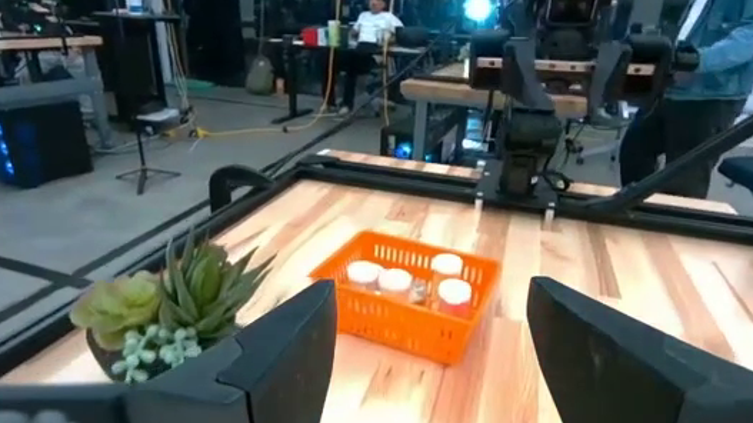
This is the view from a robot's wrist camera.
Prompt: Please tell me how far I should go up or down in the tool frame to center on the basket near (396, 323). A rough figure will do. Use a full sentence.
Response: In the gripper's frame, the vertical correction needed to align with the basket near (396, 323) is 6 in down.

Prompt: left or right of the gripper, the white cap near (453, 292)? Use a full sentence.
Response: The white cap near (453, 292) lies to the gripper's right.

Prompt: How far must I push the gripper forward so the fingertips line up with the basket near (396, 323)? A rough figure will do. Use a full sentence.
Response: For the fingertips to be even with the basket near (396, 323), the arm must advance 9 in.

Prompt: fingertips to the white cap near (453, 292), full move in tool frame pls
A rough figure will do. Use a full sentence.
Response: The hand-frame displacement from the fingertips to the white cap near (453, 292) is 1 in right, 5 in down and 10 in forward.

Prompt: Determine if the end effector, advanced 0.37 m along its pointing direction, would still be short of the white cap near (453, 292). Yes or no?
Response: No.

